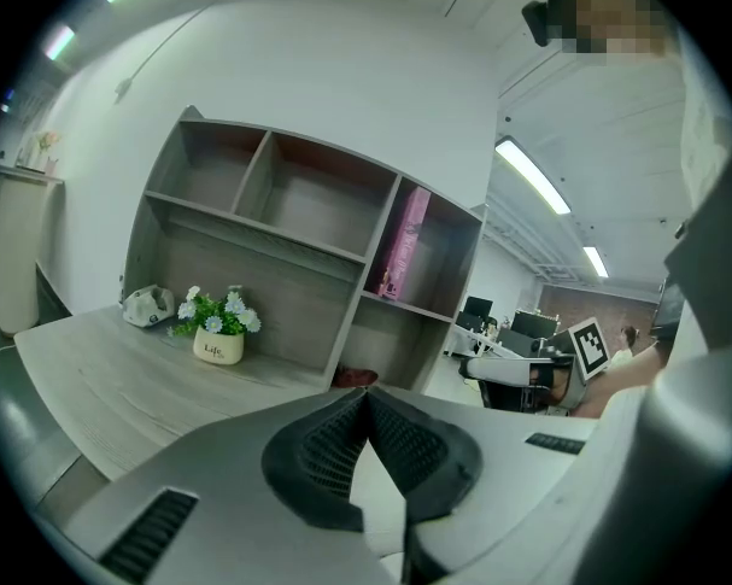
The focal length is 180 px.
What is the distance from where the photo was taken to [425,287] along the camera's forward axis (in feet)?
1.813

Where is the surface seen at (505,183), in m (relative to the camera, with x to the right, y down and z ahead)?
(1.925, -1.506, 1.904)

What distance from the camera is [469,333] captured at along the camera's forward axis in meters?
2.681

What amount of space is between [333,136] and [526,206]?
3.191m

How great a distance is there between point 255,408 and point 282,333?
0.756 ft

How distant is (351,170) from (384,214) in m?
0.161

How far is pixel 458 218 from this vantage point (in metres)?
0.455

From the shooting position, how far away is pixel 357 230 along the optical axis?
49.2cm

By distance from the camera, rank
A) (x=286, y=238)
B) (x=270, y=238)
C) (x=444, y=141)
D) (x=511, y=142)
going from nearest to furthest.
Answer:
(x=286, y=238)
(x=270, y=238)
(x=444, y=141)
(x=511, y=142)

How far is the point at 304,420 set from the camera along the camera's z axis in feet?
0.205

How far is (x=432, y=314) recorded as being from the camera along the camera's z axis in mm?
422

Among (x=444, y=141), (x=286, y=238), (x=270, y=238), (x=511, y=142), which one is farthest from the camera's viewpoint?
(x=511, y=142)

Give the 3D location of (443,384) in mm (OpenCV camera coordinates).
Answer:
(1098, 1323, 2334)

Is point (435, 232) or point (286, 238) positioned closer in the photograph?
point (286, 238)

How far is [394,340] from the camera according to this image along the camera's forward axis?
0.564 metres

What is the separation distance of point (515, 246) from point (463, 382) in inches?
123.18

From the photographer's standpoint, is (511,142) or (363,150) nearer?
(363,150)

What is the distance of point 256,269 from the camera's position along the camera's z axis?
45.7 cm

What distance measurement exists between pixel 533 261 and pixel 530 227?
57.37 inches

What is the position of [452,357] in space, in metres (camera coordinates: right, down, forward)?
(1.952, 1.482, 3.746)

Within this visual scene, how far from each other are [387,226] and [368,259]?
143 millimetres

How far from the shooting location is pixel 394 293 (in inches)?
14.21
